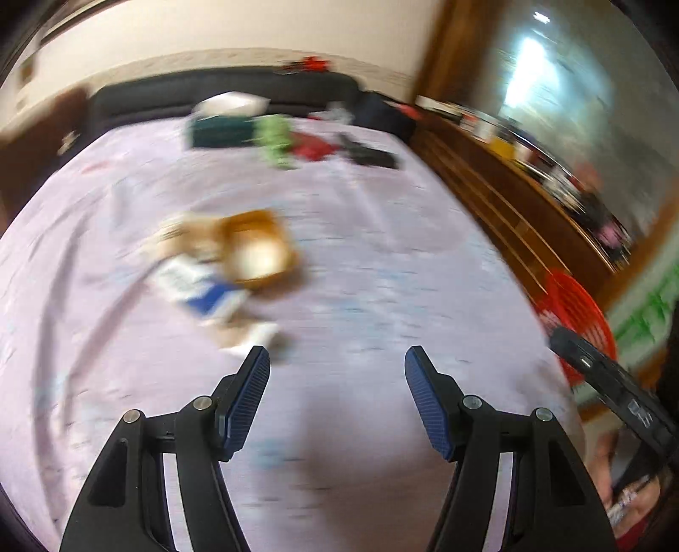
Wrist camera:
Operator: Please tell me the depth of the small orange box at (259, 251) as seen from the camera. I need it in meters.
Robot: 0.239 m
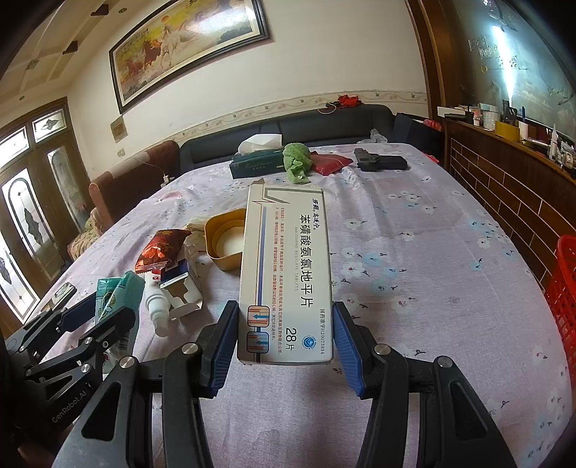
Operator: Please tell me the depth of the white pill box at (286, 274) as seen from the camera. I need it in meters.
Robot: 0.122 m
